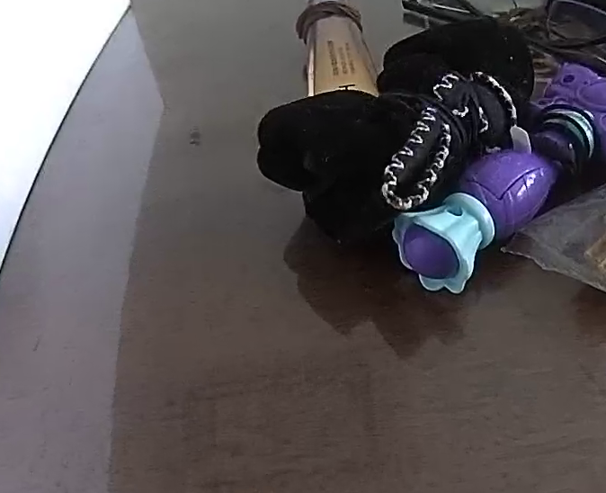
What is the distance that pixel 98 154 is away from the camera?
23.0cm

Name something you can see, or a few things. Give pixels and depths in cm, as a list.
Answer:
- tube-shaped bottle (334, 40): 22.5 cm
- dark round table (401, 454): 11.5 cm

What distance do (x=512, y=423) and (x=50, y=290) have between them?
152 millimetres

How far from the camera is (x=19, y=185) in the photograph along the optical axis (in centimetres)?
21.3

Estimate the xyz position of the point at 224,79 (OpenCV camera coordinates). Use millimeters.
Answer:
(-39, -79, 250)

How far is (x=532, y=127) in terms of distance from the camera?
15.9cm

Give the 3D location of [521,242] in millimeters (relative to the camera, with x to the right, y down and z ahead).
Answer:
(57, -3, 140)

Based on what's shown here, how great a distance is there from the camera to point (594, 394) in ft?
0.376

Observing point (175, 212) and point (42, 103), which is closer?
point (175, 212)

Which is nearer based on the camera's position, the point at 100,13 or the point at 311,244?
the point at 311,244

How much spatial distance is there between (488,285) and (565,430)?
46mm

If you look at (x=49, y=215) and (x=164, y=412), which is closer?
(x=164, y=412)

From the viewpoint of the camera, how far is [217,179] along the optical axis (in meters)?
0.196

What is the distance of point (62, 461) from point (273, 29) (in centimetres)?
23.2

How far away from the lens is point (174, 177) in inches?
7.98

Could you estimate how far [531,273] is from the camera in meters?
0.143

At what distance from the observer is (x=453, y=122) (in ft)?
0.471

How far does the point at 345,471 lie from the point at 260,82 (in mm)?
179
